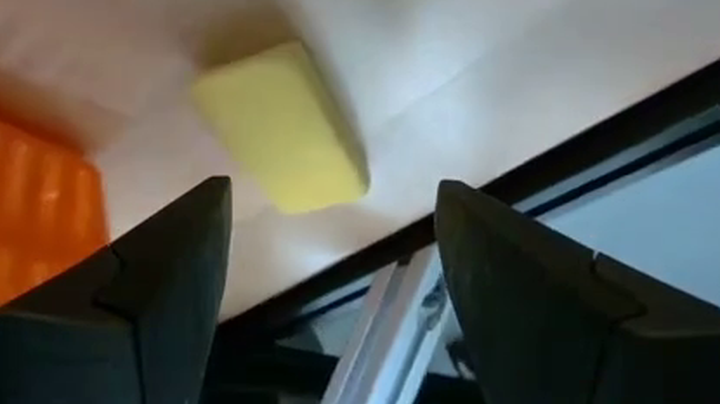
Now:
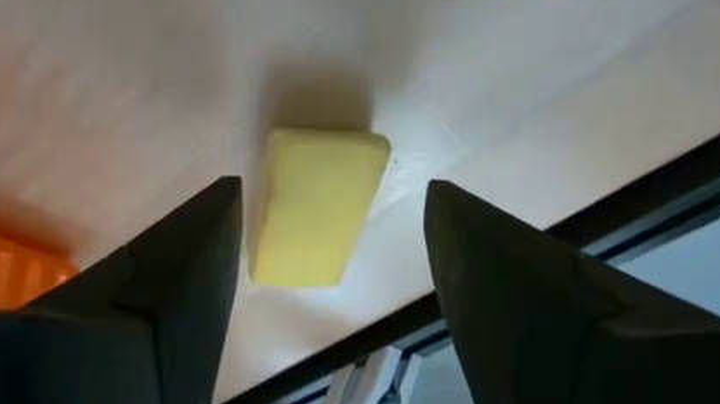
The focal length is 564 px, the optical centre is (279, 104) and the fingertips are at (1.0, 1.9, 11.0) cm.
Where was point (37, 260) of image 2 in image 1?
[54, 156]
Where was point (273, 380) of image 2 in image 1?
[308, 282]
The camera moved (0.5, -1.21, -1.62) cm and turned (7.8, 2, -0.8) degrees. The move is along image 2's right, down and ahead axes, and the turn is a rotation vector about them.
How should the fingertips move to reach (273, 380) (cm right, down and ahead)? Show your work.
Same point in image 1: (308, 282)
Lens distortion: small
Corrected for the turn = (308, 282) rotated by (-7.8, -2, 0.8) degrees = (286, 371)
Parallax in x = 286 - 273 = 13 px
Pixels from centre = 286 - 279 = 7 px
Depth = (focal length * move right - pixels from centre * move ahead) / parallax = (564 * 0.5 - 7 * (-1.62)) / 13 = (282 - (-11.34)) / 13 = 293.34 / 13 = 22.6 cm
Right of the camera = (x - centre x) * depth / focal length = (273 - 279) * 22.6 / 564 = -0.2 cm
Down from the camera = (y - centre y) * depth / focal length = (380 - 104) * 22.6 / 564 = 11.1 cm
Offset = (right, down, depth) - fingertips = (-0.2, 11.1, 22.6) - (1.0, 1.9, 11.0) = (-1.2, 9.2, 11.6) cm
If I closed now, would that point be between the fingertips? no
